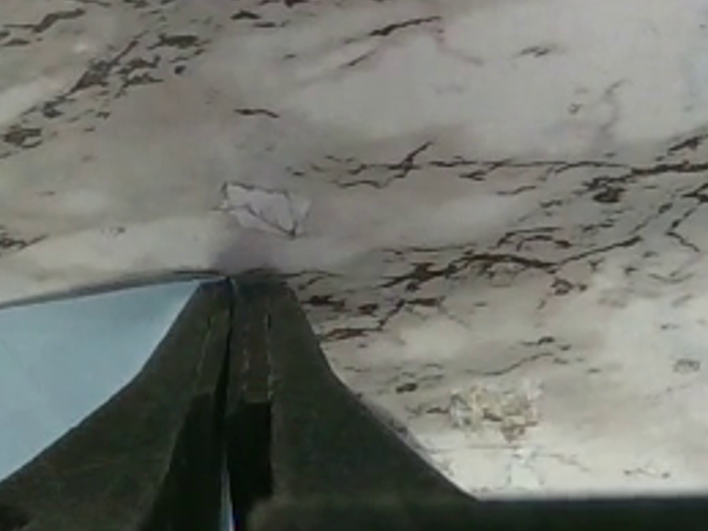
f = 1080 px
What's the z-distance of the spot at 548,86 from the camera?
4.9 inches or so.
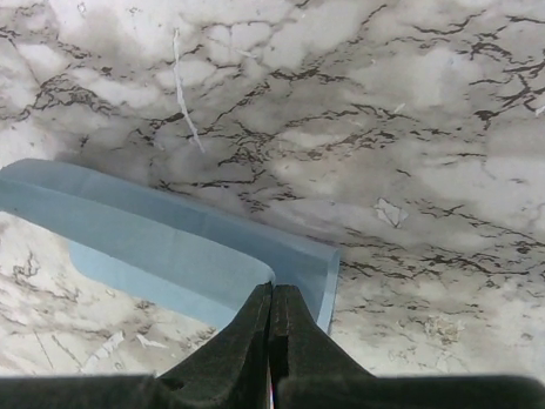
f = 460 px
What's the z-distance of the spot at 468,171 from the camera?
5.4 inches or so.
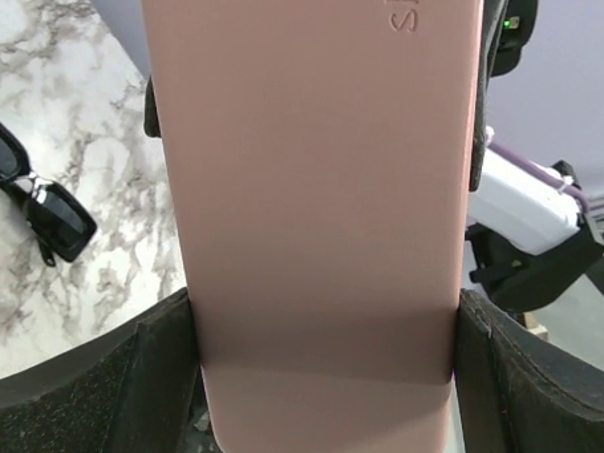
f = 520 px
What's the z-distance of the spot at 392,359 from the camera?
5.3 inches or so.
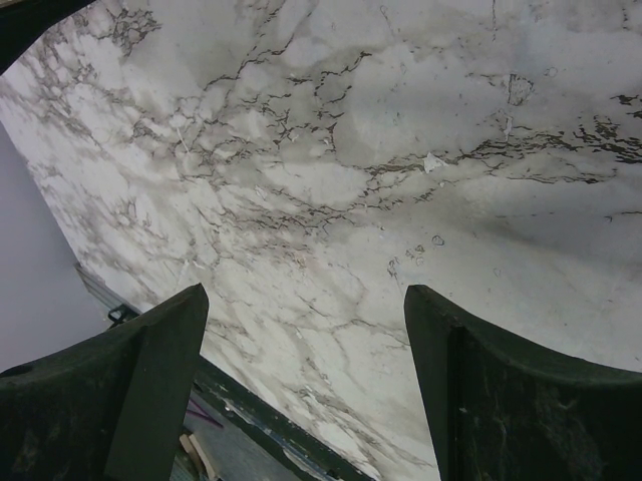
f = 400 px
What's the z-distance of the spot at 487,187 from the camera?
6.1 inches or so.
